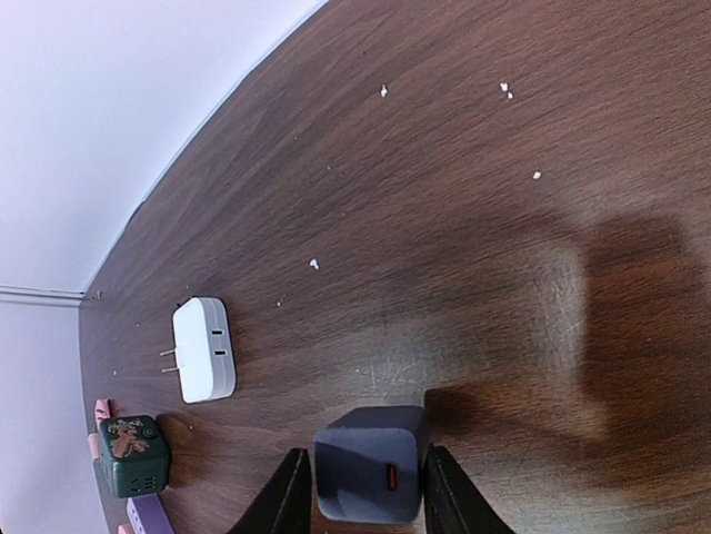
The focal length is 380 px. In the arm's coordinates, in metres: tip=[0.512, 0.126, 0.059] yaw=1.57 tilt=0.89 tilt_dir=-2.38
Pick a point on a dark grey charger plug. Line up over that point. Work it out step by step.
Dark grey charger plug: at (370, 462)
Spot straight below the gripper: (367, 466)
Error right in the picture ≈ 0.010 m
Error up in the picture ≈ 0.006 m
Picture right, in the arm's axes = (cos(yaw), sin(yaw)) = (cos(1.57), sin(1.57)) = (0.001, 1.000)
Picture up, in the arm's axes = (-sin(yaw), cos(yaw)) = (-1.000, 0.001)
Move = error right × picture right + error up × picture up = 0.010 × (0.001, 1.000) + 0.006 × (-1.000, 0.001) = (-0.006, 0.010) m
Goal = tip + move = (0.512, 0.126) + (-0.006, 0.010) = (0.506, 0.136) m
Distance to move = √((-0.006)² + 0.010²) = 0.012 m
Lined up before moving (within 0.02 m)? 0.012 < 0.02, so yes
